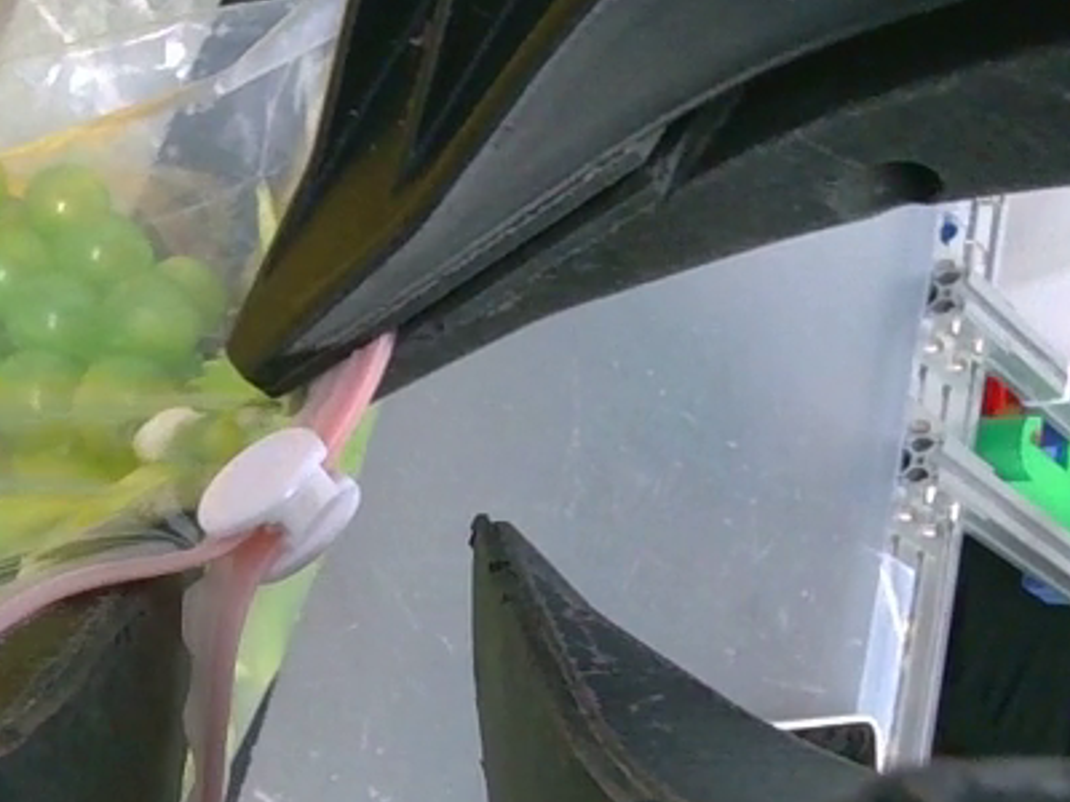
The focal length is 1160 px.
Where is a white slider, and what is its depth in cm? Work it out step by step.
Position in the image: (274, 490)
Edges: (235, 458), (326, 549)
Apparent span = sqrt((326 - 235)^2 + (549 - 458)^2) = 129 px
Physical span: about 1.4 cm
Depth = focal length * physical span / apparent span = 1160 * 1.4 / 129 = 12.6 cm
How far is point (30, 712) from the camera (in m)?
0.084
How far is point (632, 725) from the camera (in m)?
0.081
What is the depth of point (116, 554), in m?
0.126
